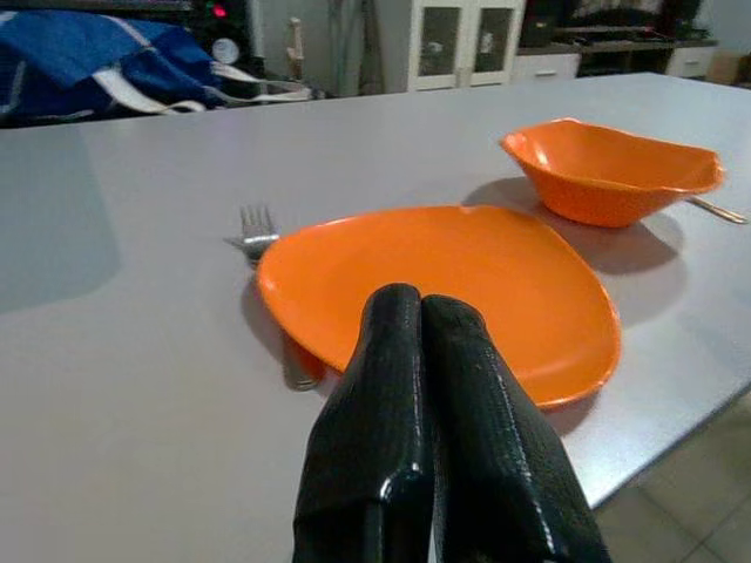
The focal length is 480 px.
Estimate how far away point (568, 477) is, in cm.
6.1
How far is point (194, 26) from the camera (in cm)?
91.3
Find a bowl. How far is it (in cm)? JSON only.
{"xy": [645, 173], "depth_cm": 46.9}
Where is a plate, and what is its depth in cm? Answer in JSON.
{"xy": [561, 327], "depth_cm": 28.8}
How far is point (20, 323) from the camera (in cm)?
27.4
